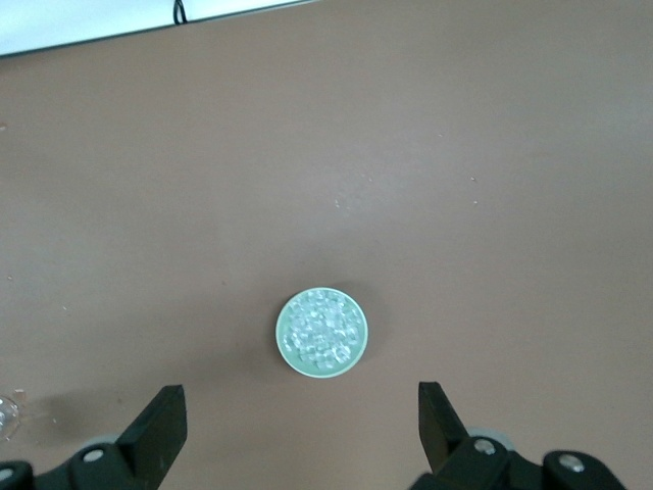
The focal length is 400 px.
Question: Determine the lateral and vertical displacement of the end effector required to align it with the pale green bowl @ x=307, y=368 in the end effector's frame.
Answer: left 0.7 in / down 6.7 in

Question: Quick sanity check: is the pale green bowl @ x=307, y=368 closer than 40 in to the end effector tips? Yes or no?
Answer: yes

